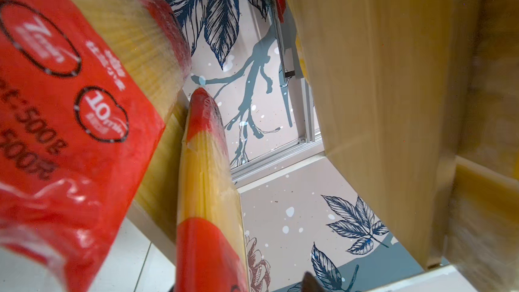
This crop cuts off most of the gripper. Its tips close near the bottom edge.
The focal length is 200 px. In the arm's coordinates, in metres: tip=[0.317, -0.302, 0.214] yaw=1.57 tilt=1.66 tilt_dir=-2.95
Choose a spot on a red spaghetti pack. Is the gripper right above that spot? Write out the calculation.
Red spaghetti pack: pixel (207, 254)
Where the gripper would land: (242, 282)
Error right in the image ≈ -0.021 m
Error up in the image ≈ -0.003 m
Image right, in the arm's axes = (cos(yaw), sin(yaw)) = (cos(1.57), sin(1.57)) = (0.001, 1.000)
Image up, in the arm's axes = (-sin(yaw), cos(yaw)) = (-1.000, 0.001)
Move = error right * image right + error up * image up = -0.021 * (0.001, 1.000) + (-0.003) * (-1.000, 0.001) = (0.003, -0.021) m
Goal = tip + move = (0.317, -0.302) + (0.003, -0.021) = (0.320, -0.323) m
Distance to move = sqrt(0.003^2 + (-0.021)^2) = 0.021 m
Lined up (within 0.02 m)? 0.021 >= 0.02, so no
